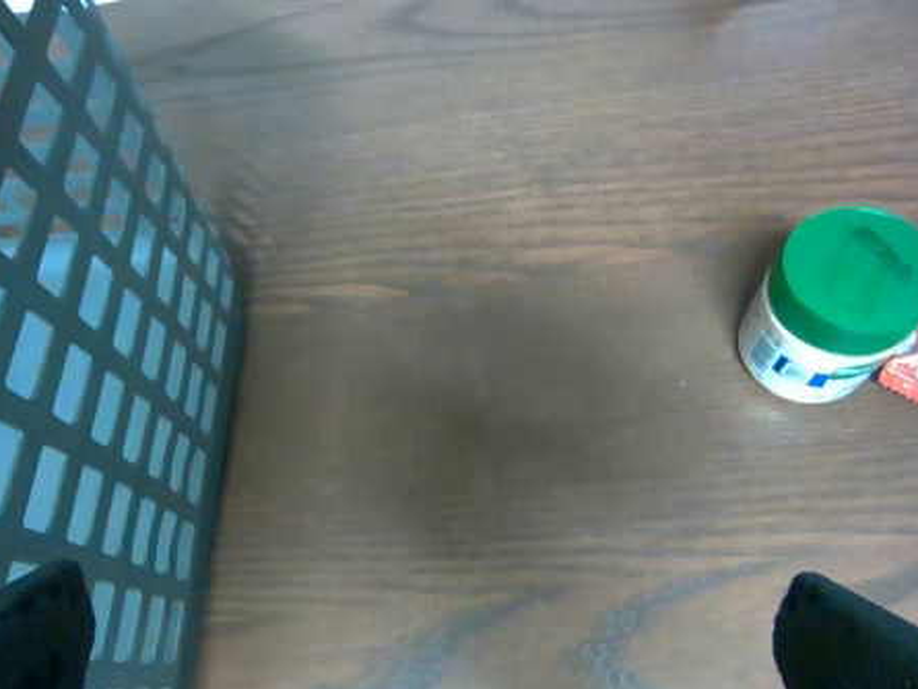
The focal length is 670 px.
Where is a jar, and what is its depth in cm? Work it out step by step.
Location: (846, 298)
Opposite edges: (786, 397), (894, 217)
Span in pixels = √((894 - 786)² + (397 - 217)²) = 210 px
Real span ≈ 9.8 cm
Depth = focal length · real span / span in pixels = 670 · 9.8 / 210 = 31.3 cm
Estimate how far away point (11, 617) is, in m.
0.072
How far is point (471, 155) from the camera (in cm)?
45.3
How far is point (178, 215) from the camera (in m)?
0.317
